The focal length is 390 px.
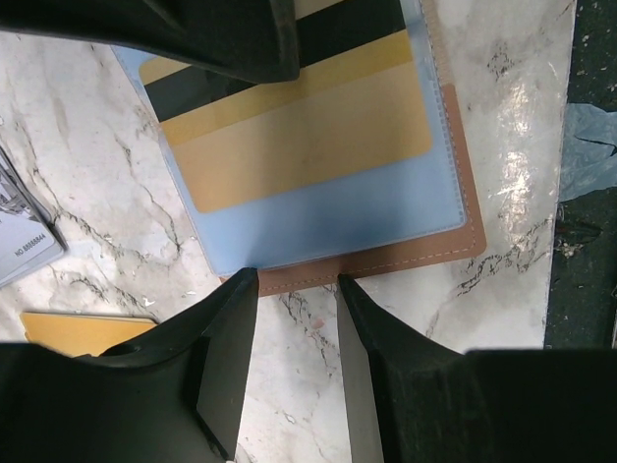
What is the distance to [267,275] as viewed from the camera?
0.155 m

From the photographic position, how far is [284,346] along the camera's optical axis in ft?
0.586

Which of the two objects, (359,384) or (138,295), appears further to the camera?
(138,295)

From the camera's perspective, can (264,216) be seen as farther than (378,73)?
Yes

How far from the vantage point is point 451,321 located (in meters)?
0.154

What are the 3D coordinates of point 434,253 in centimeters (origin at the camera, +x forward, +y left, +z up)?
(13.8, -4.5, -0.8)

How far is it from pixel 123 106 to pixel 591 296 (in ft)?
0.663

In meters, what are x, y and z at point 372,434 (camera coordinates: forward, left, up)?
(0.063, -0.011, -0.034)

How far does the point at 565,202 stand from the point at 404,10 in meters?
0.093

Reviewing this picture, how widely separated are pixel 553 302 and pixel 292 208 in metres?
0.118

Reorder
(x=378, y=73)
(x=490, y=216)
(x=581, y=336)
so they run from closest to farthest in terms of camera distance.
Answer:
(x=378, y=73), (x=490, y=216), (x=581, y=336)

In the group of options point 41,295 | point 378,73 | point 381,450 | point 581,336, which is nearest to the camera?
point 381,450

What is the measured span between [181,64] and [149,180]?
53 millimetres

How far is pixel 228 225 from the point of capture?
0.144 metres

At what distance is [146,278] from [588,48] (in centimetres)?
19.3

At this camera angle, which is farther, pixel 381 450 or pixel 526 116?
pixel 526 116

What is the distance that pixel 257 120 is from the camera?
125 mm

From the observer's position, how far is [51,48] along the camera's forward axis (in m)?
0.144

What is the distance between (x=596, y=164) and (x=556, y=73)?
0.042m

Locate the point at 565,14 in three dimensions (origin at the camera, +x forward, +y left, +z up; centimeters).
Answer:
(10.6, -7.1, 6.0)

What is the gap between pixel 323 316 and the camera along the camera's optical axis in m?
0.167

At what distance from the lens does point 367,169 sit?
0.408ft

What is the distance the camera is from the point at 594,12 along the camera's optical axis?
0.118 meters
